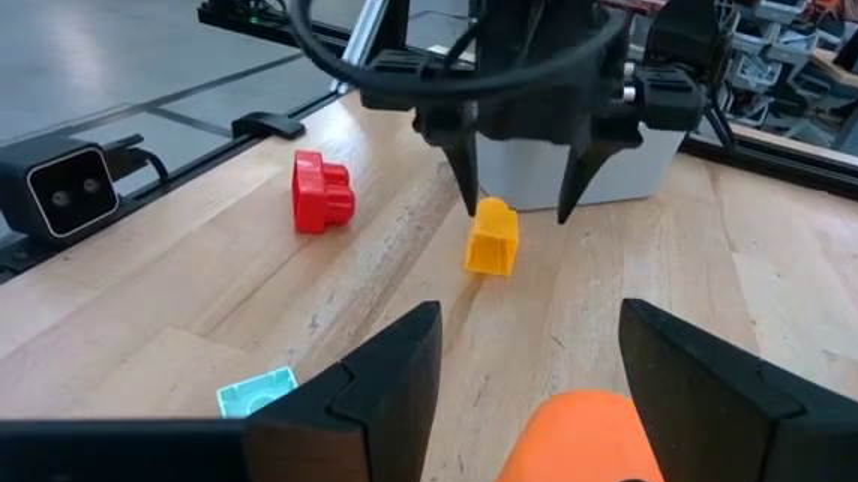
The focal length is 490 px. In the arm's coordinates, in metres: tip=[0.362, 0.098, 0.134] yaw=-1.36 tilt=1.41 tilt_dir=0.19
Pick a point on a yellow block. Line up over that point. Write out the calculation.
Yellow block: at (495, 234)
Spot straight below the gripper: (485, 474)
Offset right in the image ≈ 0.011 m
Offset up in the image ≈ 0.182 m
Image right, in the arm's axes = (cos(yaw), sin(yaw)) = (cos(-1.36), sin(-1.36)) = (0.209, -0.978)
Image up, in the arm's axes = (-sin(yaw), cos(yaw)) = (0.978, 0.209)
Move = offset right × image right + offset up × image up = 0.011 × (0.209, -0.978) + 0.182 × (0.978, 0.209) = (0.180, 0.027) m
Goal = tip + move = (0.362, 0.098) + (0.180, 0.027) = (0.542, 0.125) m
Distance to move = √(0.180² + 0.027²) = 0.182 m
Lined up before moving (within 0.02 m)? 0.182 ≥ 0.02, so no
